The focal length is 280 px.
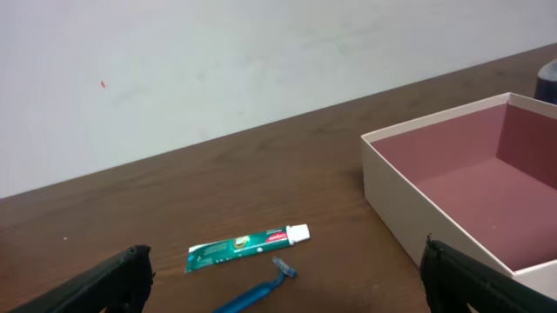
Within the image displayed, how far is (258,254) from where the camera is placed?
31.9 centimetres

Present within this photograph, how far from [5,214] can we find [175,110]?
359 millimetres

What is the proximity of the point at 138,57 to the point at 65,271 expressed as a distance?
36.1cm

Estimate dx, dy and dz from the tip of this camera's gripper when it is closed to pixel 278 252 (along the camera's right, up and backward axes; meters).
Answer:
(-0.002, -0.073, -0.220)

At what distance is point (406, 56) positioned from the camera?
0.618 m

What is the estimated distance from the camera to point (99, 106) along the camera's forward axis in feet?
1.757

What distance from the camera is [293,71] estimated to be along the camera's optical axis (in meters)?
0.581

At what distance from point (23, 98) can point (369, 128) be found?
0.626 m

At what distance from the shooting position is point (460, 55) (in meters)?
0.645

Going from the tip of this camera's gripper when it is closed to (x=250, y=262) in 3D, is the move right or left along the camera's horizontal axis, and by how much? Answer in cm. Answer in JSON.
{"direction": "left", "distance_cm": 3.3}

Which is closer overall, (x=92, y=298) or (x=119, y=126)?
(x=92, y=298)

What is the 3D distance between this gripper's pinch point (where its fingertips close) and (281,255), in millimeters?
229

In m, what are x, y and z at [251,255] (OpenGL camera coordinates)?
(-0.032, -0.111, -0.318)

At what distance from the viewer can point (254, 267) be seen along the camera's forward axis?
1.001ft

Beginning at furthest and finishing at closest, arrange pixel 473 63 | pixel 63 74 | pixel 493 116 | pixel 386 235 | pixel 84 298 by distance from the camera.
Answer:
pixel 473 63 > pixel 63 74 > pixel 493 116 > pixel 386 235 > pixel 84 298

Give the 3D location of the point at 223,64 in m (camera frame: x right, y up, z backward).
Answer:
(-0.111, 0.178, -0.546)

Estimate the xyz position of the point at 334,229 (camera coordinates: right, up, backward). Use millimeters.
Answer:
(63, -84, -328)

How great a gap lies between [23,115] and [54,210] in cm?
19.0

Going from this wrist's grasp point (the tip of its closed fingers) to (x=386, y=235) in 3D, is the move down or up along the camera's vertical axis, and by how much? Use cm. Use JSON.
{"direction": "down", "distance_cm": 5.1}

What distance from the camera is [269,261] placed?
12.12 inches

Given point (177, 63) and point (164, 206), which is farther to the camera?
point (177, 63)

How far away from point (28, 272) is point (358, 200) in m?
0.444

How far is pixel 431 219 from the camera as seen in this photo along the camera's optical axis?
0.205 m

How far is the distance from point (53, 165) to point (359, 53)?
673mm

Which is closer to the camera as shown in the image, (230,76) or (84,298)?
(84,298)

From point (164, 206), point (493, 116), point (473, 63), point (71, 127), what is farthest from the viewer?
point (473, 63)

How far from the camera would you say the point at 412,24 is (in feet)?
1.925
